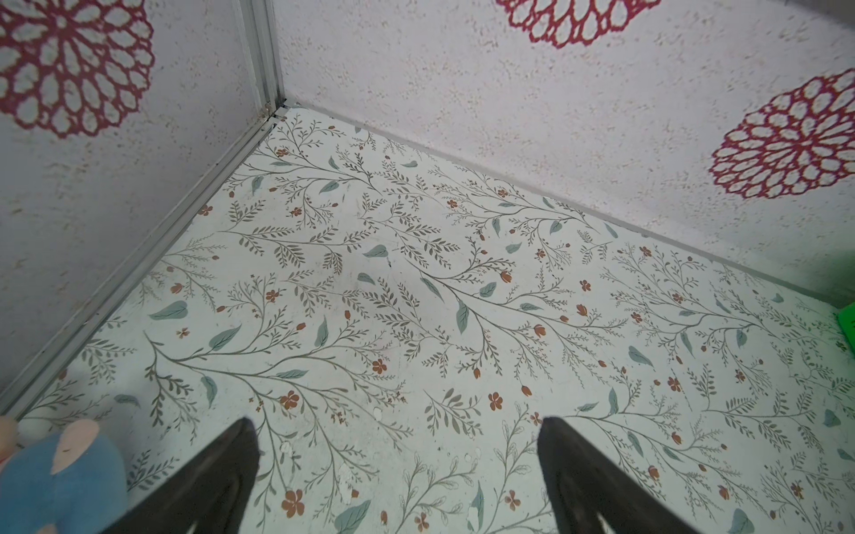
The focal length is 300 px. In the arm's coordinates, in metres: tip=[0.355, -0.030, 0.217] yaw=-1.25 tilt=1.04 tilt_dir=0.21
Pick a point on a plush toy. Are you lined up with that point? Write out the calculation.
Plush toy: at (60, 472)
Where the gripper would land, going straight down: (368, 455)
Gap right in the image ≈ -0.200 m
Gap up in the image ≈ -0.012 m
Image right, in the arm's axes = (cos(yaw), sin(yaw)) = (cos(-1.25), sin(-1.25)) = (0.315, -0.949)
Image up, in the arm's axes = (-sin(yaw), cos(yaw)) = (0.949, 0.315)
Move = gap right * image right + gap up * image up = -0.200 * (0.315, -0.949) + (-0.012) * (0.949, 0.315) = (-0.074, 0.186) m
Target = tip + move = (0.355, -0.030) + (-0.074, 0.186) = (0.281, 0.156) m
Distance to move = sqrt((-0.074)^2 + 0.186^2) = 0.200 m
Lined up (within 0.02 m)? 0.200 >= 0.02, so no
